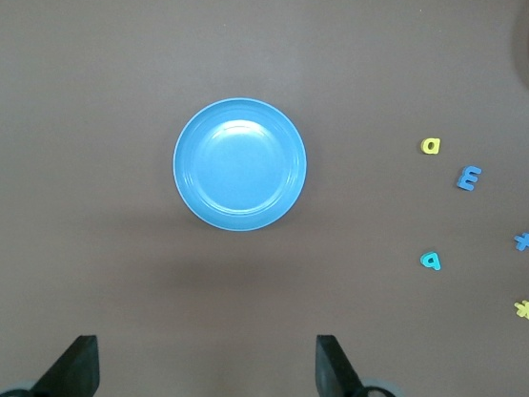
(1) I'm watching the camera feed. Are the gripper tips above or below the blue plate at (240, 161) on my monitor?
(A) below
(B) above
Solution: (A) below
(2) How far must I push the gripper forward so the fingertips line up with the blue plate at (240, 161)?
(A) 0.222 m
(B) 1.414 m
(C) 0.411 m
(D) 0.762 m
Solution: (C) 0.411 m
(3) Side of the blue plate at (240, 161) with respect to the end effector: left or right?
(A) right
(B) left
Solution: (A) right
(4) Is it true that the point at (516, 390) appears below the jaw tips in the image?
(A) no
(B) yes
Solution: (B) yes
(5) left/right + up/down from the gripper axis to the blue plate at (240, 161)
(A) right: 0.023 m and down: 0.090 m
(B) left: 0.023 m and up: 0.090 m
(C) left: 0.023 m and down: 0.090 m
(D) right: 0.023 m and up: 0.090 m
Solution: (D) right: 0.023 m and up: 0.090 m
